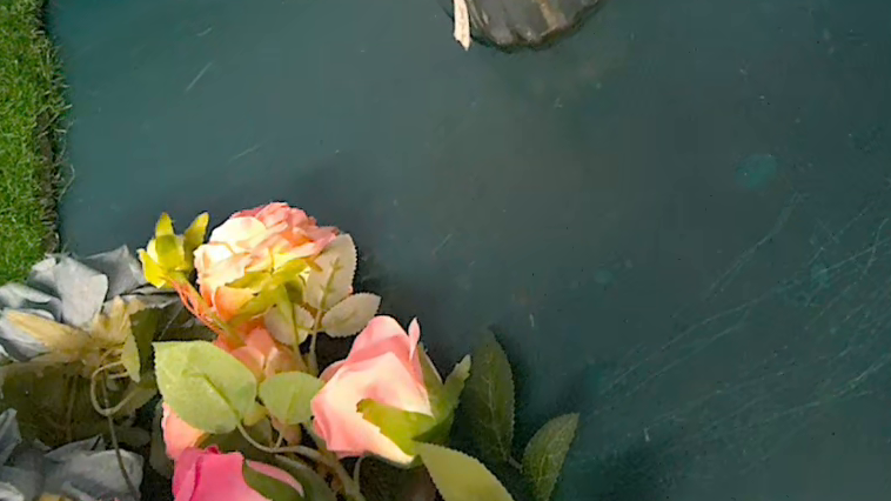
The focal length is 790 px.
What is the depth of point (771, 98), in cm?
38.7
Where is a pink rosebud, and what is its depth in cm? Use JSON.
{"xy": [382, 372], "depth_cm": 35.4}
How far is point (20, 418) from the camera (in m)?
0.40
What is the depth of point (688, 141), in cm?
39.5
